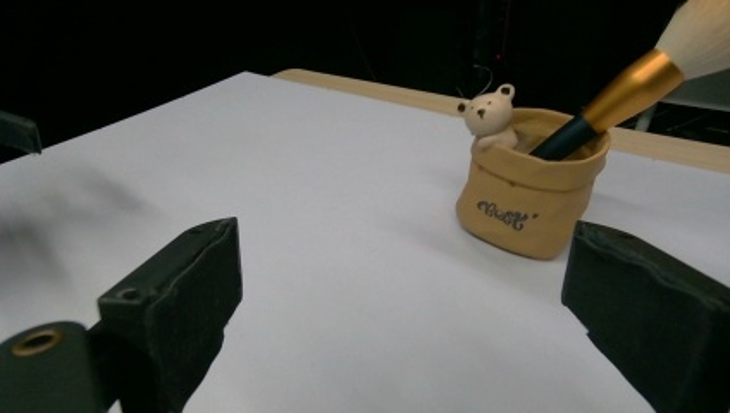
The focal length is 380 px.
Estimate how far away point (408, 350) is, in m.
0.206
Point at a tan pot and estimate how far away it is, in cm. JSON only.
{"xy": [525, 193], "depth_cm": 22.0}
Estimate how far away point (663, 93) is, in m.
0.203
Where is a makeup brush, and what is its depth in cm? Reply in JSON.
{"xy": [687, 55], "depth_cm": 18.8}
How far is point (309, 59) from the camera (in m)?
1.258
